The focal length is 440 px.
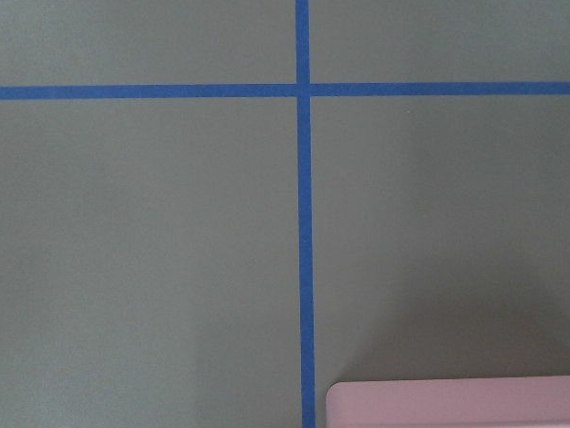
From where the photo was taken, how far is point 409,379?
0.335m

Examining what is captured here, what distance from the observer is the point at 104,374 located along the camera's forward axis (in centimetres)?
33.3

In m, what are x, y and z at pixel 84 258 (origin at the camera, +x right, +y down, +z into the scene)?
(-0.150, 0.034, 0.333)

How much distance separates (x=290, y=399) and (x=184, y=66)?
26.4 cm

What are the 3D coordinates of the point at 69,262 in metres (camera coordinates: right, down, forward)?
(-0.162, 0.036, 0.333)

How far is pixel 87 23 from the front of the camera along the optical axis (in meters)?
0.334

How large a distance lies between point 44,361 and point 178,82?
0.233 m

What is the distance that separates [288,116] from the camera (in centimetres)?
33.5

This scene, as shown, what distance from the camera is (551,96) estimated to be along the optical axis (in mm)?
337

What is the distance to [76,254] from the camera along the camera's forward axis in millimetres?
333

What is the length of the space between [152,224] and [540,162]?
0.980 ft

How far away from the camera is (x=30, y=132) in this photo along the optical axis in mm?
333

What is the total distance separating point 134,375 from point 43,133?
0.194 meters

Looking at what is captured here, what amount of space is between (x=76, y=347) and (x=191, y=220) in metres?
0.128

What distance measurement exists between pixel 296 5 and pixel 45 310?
0.977 feet

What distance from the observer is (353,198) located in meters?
0.335

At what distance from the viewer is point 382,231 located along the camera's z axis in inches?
13.20

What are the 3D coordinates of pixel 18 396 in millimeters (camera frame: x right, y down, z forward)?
(-200, 137, 332)
